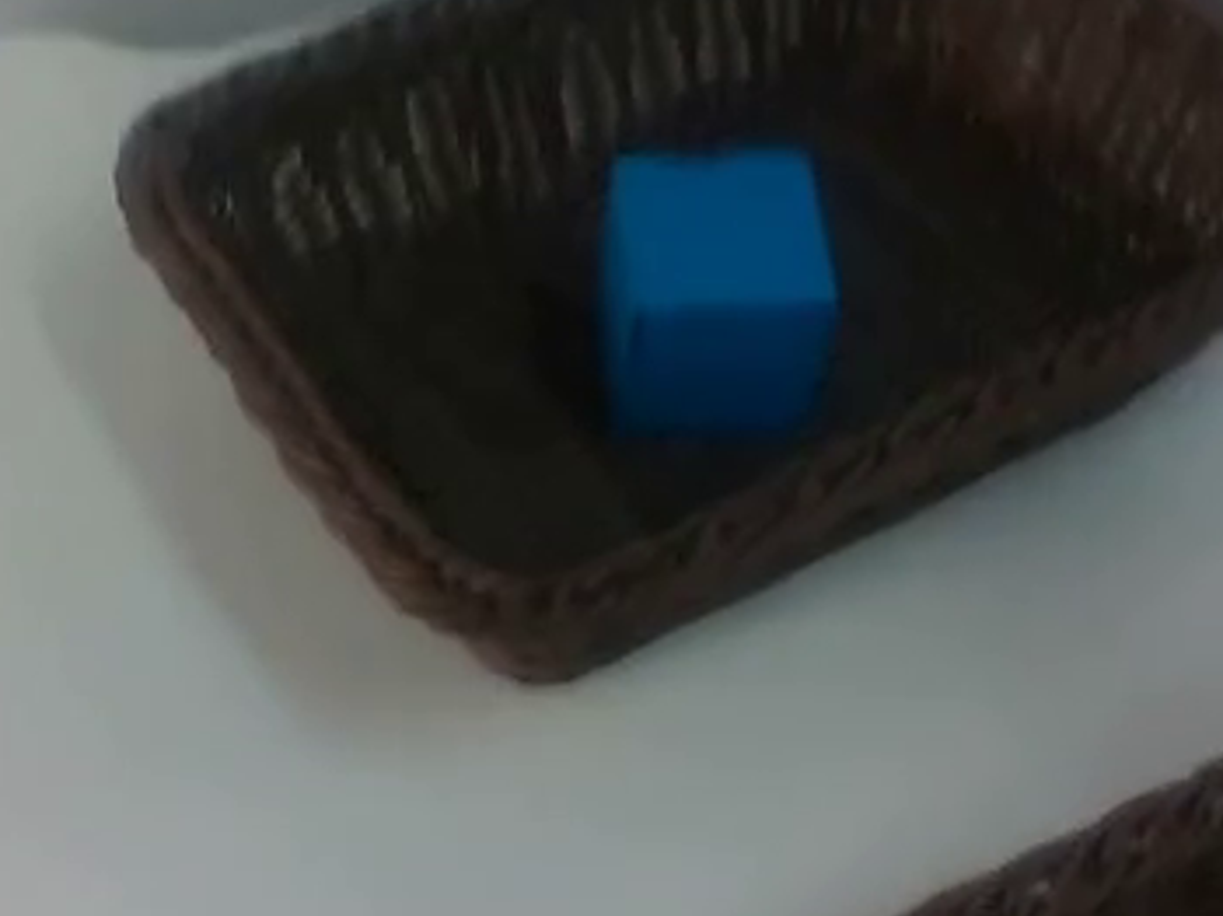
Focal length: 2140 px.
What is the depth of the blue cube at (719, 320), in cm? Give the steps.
Physical size ≈ 7.3 cm
Endpoints: (719, 155), (719, 442)
Size in the image = 442 − 155 = 287 px
Depth = focal length × physical size ÷ size in the image = 2140 × 7.3 ÷ 287 = 54.4 cm
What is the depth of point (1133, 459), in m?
0.578
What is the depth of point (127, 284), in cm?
61.1
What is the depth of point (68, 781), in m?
0.512
